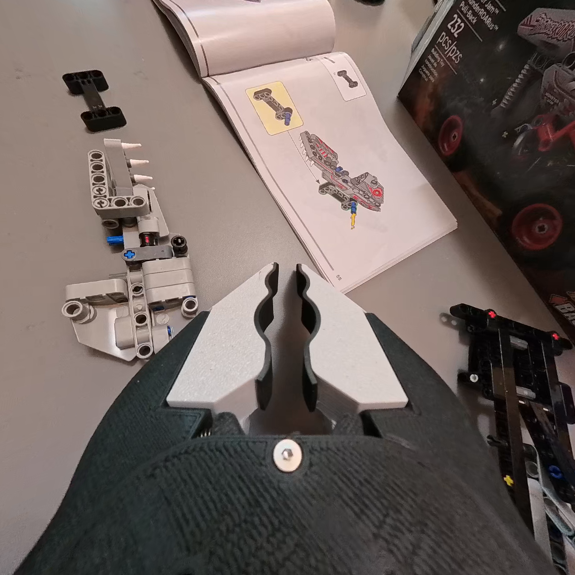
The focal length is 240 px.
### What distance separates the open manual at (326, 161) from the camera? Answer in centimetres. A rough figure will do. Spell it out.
nineteen centimetres

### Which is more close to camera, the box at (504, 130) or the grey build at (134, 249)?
the grey build

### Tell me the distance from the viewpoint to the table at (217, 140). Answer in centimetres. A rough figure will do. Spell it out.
seventeen centimetres

